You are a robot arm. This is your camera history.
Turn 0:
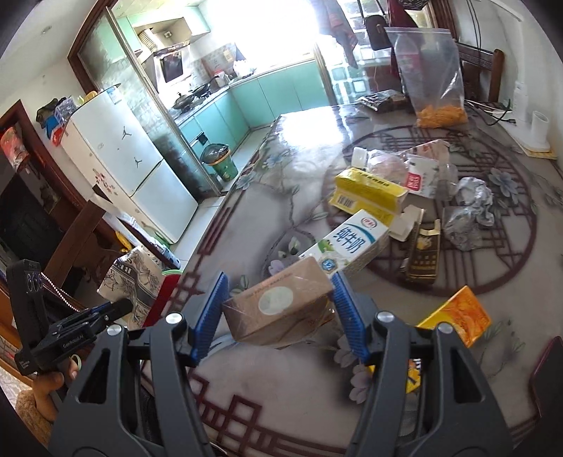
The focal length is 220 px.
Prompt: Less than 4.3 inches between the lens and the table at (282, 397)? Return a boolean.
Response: False

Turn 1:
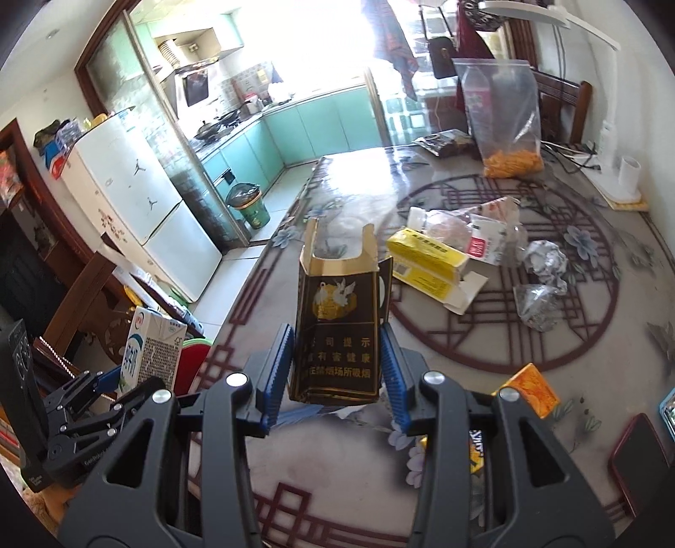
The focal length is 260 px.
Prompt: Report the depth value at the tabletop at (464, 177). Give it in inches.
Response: 19.4 inches

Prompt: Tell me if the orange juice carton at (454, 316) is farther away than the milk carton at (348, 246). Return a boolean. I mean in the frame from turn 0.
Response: False

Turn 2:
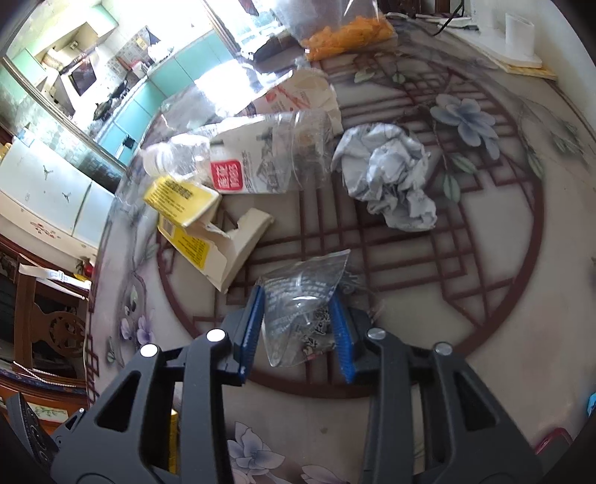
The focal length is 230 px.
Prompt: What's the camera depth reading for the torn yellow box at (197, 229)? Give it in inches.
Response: 6.3 inches

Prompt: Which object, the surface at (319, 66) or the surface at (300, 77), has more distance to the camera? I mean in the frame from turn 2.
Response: The surface at (319, 66)

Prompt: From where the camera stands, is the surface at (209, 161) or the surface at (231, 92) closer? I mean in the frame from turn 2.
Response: The surface at (209, 161)

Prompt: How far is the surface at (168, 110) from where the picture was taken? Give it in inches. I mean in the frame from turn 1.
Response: 47.7 inches

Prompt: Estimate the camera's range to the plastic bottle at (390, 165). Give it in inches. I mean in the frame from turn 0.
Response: 11.0 inches

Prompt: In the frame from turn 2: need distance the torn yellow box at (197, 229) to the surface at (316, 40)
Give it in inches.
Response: 13.2 inches

